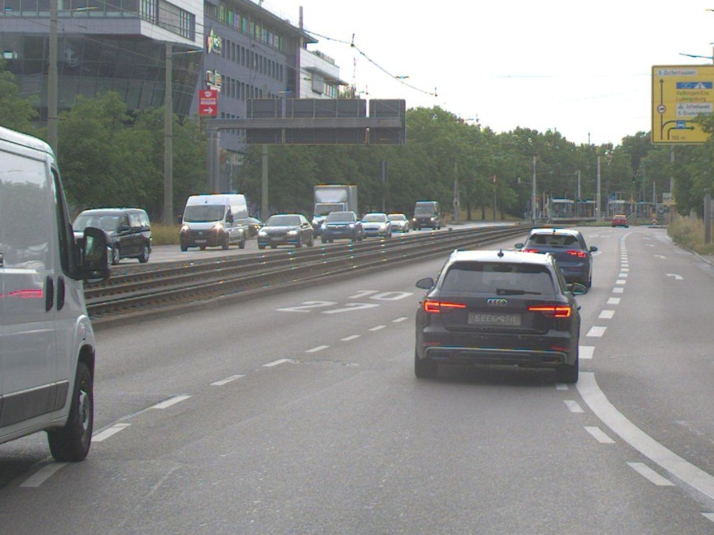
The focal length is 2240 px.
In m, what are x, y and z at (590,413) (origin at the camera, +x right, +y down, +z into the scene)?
(2.26, 1.39, 21.63)

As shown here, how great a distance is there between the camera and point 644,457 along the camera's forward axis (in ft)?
56.1

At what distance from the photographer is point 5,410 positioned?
40.0 feet

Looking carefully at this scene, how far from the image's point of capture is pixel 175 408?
21052 mm

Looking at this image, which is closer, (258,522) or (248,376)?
(258,522)

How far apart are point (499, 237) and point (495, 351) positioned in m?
1.18

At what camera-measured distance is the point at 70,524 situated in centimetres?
1267

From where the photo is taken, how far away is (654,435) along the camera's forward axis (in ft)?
62.9

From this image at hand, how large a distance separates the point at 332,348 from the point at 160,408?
34.7 ft

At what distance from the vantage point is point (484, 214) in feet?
75.5

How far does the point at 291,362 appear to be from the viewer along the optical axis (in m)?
28.2

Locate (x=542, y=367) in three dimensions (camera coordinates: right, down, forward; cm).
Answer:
(191, 102, 2296)

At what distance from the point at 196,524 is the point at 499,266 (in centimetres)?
1077

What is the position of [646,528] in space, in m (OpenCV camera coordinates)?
(1.65, 1.48, 12.77)

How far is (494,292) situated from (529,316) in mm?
443

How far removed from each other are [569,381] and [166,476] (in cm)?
904

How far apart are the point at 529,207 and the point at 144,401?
4415mm

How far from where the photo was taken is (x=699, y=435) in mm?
19247

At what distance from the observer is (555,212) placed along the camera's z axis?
2288 centimetres
